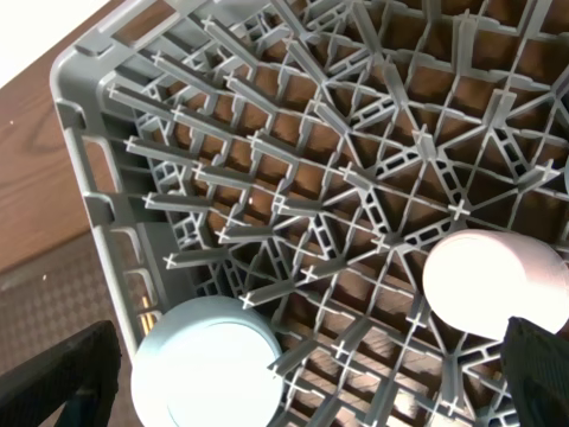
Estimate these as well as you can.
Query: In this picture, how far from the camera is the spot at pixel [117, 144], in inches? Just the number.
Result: 15.7
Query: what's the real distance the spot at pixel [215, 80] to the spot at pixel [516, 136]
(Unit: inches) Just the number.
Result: 11.1
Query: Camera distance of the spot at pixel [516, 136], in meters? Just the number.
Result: 0.283
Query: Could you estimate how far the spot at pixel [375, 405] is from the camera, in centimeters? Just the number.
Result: 27.3
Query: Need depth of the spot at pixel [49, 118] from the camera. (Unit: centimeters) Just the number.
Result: 51.0
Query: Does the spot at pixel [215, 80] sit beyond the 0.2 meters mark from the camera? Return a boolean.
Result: True
